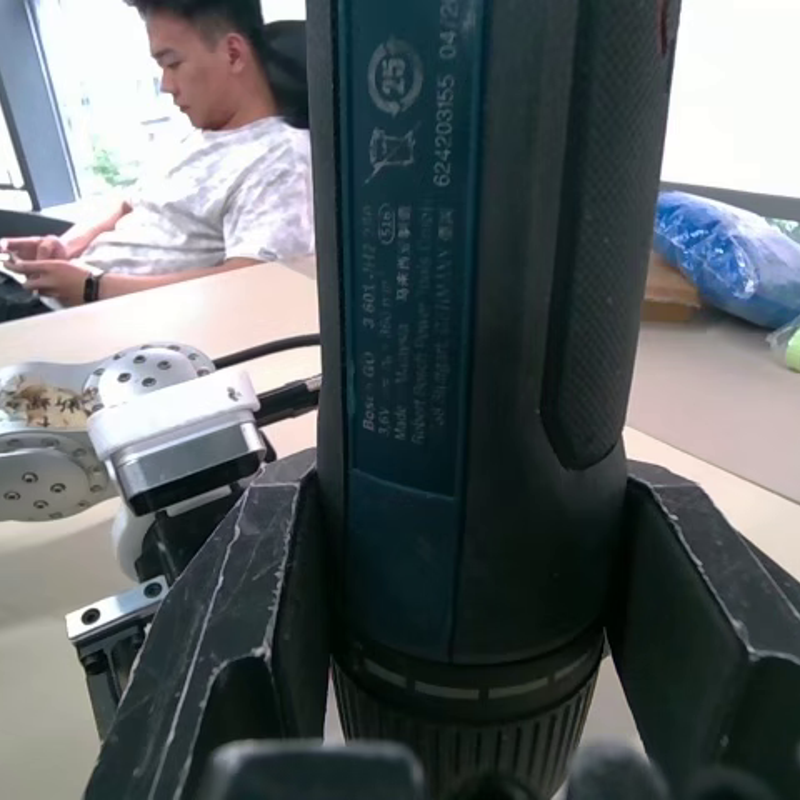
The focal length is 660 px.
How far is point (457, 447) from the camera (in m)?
0.064
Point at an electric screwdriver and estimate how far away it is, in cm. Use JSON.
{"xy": [489, 184], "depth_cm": 5.8}
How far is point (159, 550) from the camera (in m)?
0.209
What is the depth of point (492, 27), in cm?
5.5
